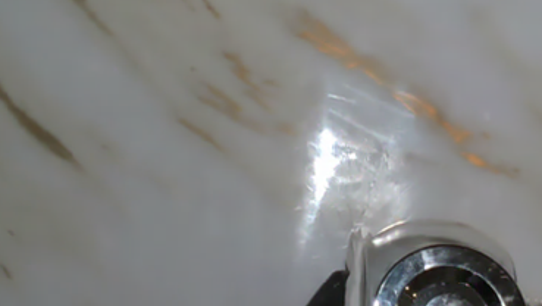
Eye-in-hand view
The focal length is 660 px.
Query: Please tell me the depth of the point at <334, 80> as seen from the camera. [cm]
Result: 32.6 centimetres.
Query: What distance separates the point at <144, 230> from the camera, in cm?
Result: 32.3 centimetres.
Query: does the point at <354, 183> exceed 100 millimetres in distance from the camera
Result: Yes.
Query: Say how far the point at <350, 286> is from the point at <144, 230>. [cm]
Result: 10.9 centimetres.
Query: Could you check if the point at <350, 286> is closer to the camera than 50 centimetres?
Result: Yes.
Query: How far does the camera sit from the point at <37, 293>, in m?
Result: 0.323 metres.
